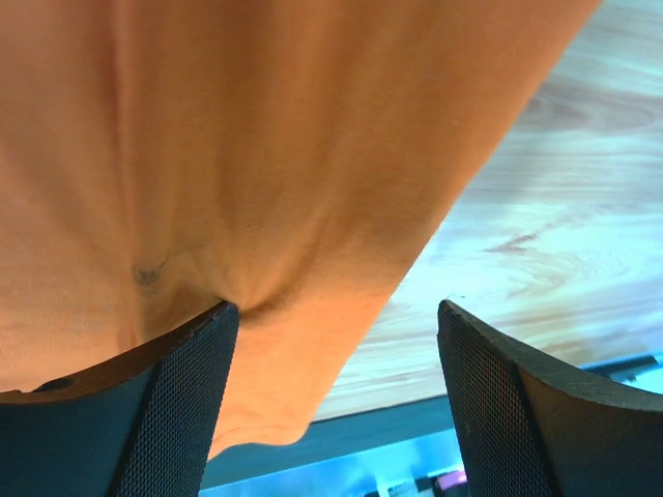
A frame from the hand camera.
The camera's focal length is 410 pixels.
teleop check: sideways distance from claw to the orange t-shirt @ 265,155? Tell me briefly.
It comes to 1.7 centimetres left.
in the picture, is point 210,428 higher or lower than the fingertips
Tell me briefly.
Point 210,428 is lower in the picture.
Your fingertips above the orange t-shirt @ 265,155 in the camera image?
No.
